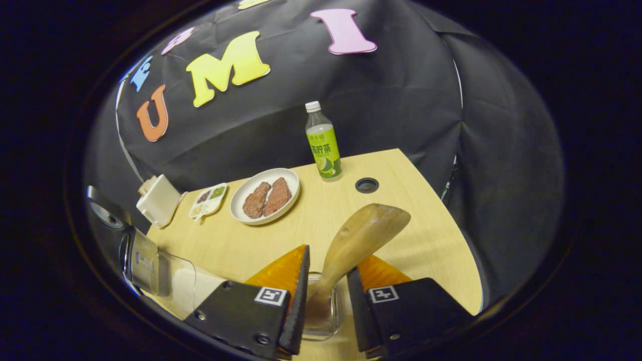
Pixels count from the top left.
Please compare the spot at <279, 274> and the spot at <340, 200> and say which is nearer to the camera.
the spot at <279, 274>
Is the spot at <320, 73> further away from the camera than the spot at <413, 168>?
yes
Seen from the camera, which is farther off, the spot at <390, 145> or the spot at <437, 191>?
the spot at <437, 191>
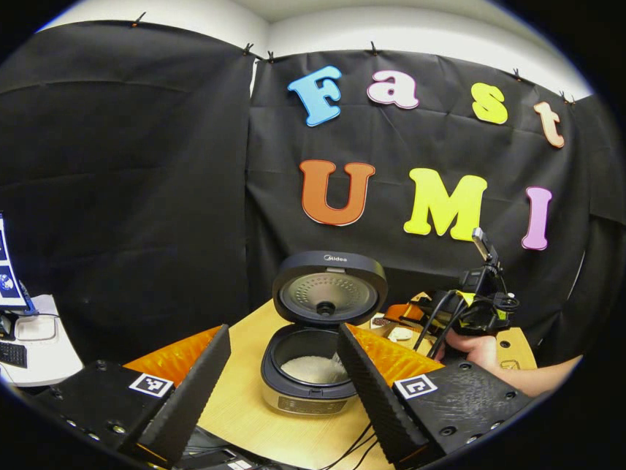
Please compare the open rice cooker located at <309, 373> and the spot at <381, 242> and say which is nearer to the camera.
the open rice cooker located at <309, 373>
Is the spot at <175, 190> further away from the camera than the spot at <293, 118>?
no
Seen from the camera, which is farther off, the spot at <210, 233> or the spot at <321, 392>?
the spot at <210, 233>
